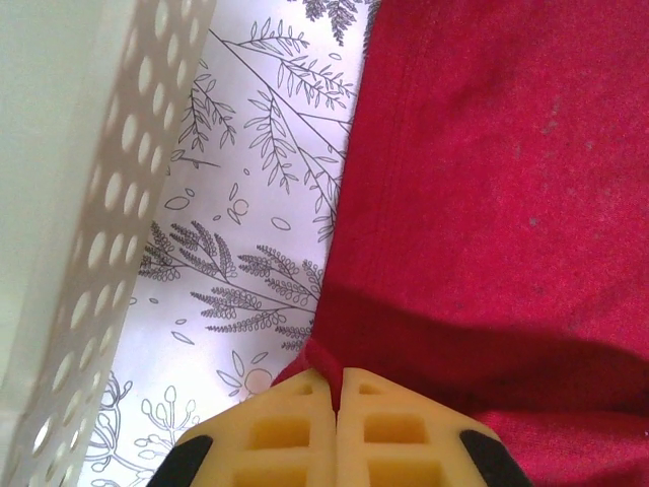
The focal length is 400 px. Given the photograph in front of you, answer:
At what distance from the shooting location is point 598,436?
162mm

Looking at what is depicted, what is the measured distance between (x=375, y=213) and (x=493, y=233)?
0.169 feet

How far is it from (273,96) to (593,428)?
189 millimetres

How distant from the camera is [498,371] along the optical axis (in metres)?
0.164

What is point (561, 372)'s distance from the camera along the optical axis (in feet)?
0.545

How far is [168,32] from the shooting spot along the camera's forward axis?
10.4 cm

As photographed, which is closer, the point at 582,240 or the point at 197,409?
the point at 197,409

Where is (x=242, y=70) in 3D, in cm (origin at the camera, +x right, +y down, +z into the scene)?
(-3.3, -6.8, 15.4)

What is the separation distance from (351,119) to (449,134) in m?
0.042

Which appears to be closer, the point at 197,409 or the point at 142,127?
the point at 142,127

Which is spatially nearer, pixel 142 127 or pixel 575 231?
pixel 142 127

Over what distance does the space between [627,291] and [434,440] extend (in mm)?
158

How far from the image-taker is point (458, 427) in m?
0.064

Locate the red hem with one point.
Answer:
[316,355]

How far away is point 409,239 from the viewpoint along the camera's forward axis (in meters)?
0.160

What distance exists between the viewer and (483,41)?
166 millimetres

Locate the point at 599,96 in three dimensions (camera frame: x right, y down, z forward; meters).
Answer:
(0.121, -0.065, 0.174)

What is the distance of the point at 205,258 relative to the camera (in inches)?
5.90
